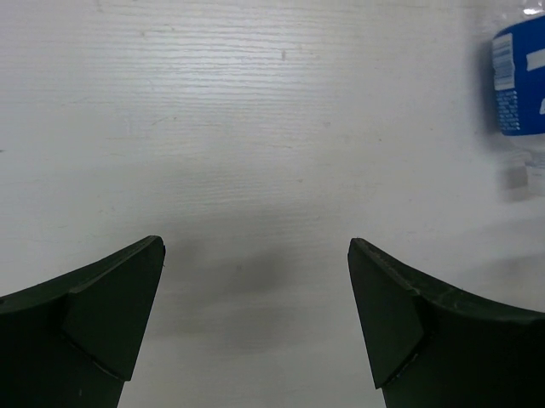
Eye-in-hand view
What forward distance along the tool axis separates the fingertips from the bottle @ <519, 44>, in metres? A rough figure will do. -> ~0.12 m
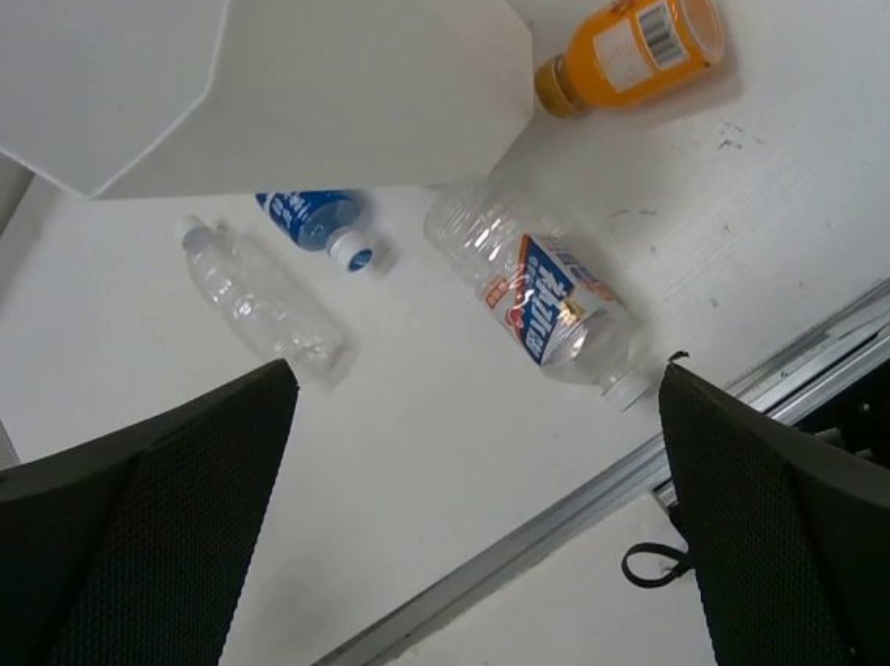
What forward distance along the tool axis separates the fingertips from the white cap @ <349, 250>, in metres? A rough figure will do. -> ~0.27 m
